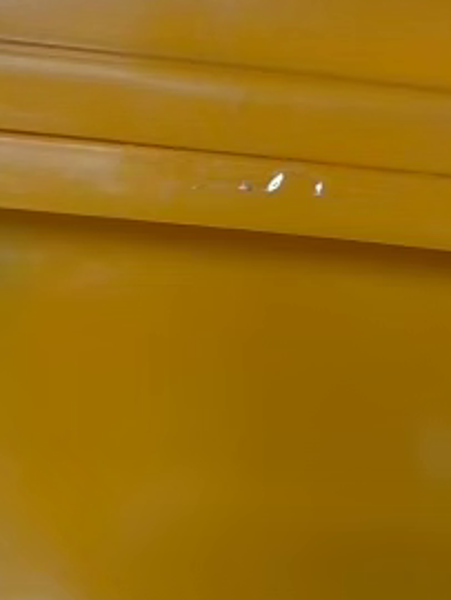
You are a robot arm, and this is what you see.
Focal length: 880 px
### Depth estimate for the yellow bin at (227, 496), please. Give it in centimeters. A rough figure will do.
27cm

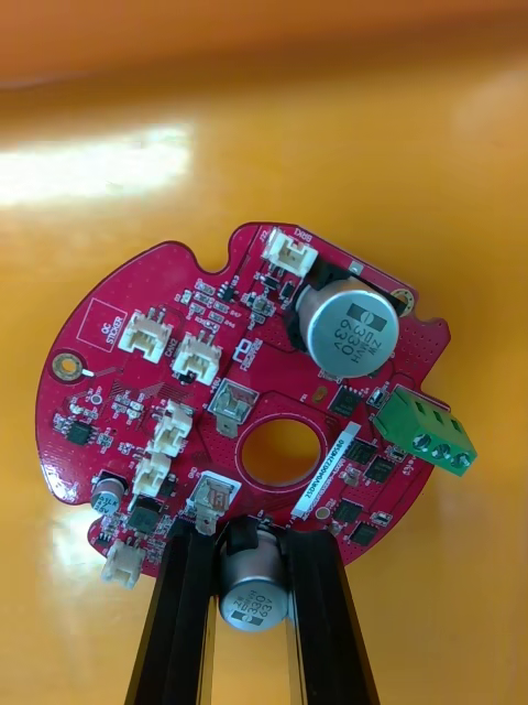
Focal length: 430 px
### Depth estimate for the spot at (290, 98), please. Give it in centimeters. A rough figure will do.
10cm

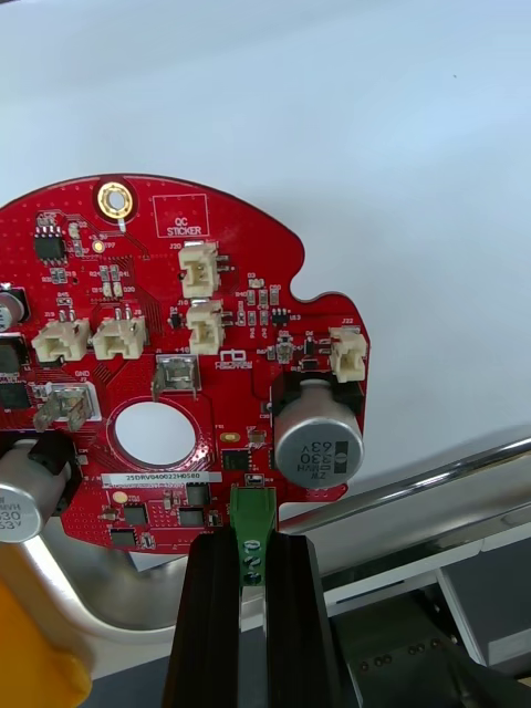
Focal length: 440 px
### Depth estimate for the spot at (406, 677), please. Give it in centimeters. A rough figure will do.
42cm

